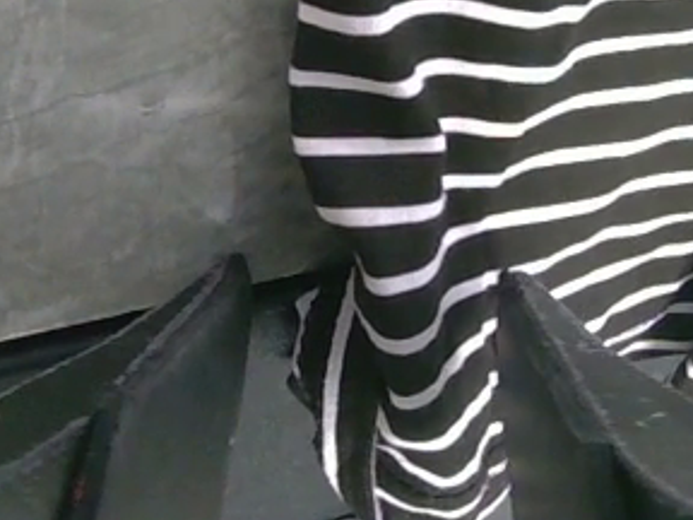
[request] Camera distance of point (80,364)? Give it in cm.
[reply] The camera sees point (80,364) at a depth of 10.3 cm.
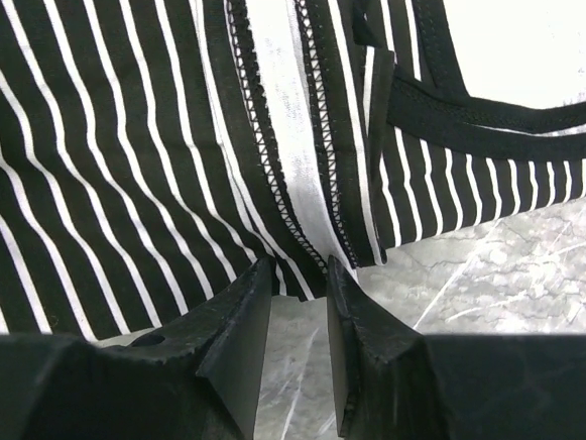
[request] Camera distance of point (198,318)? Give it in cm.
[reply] The camera sees point (198,318) at a depth of 9.1 cm.
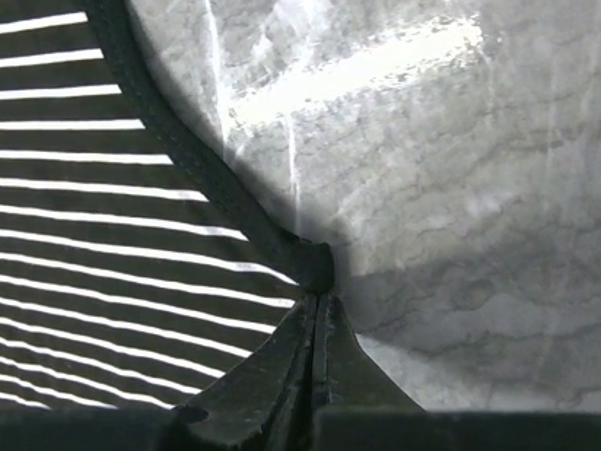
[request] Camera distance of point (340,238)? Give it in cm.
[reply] The camera sees point (340,238) at a depth of 14.3 cm.
